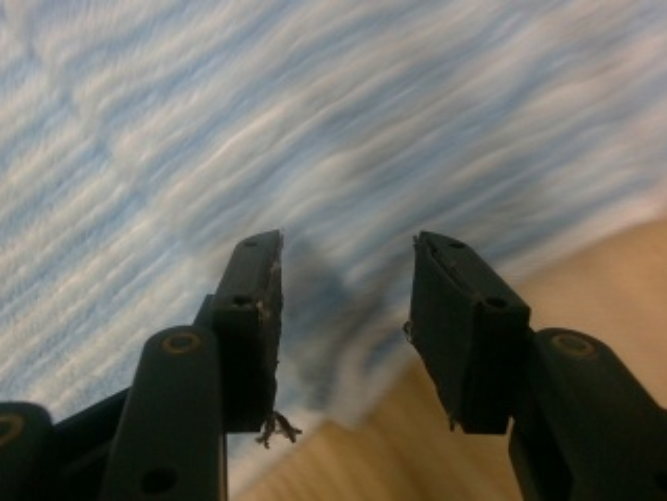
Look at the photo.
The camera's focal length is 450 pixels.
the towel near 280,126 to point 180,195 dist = 0.036 m.
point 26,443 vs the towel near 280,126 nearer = Point 26,443.
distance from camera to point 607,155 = 0.138 m.
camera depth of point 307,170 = 0.133 m.
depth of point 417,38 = 0.139 m.
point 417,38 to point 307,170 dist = 0.053 m.
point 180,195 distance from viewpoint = 0.131 m.
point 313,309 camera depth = 0.131 m.
